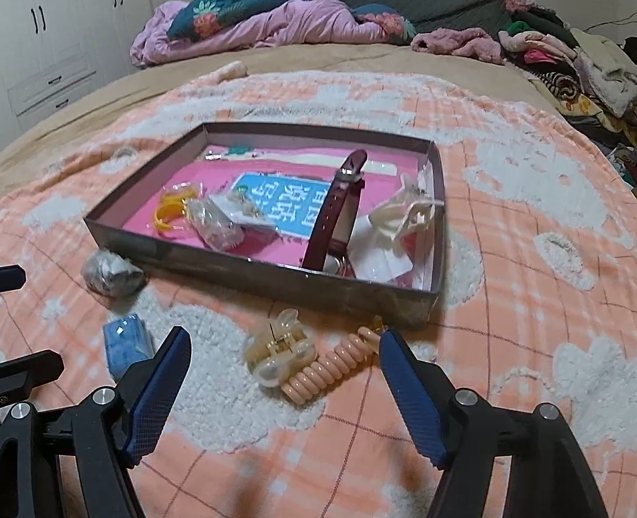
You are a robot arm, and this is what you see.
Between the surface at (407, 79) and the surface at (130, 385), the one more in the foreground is the surface at (130, 385).
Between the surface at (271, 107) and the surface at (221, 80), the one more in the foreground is the surface at (271, 107).
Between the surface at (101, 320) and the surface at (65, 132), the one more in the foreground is the surface at (101, 320).
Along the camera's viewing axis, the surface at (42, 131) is 72.8 centimeters out.
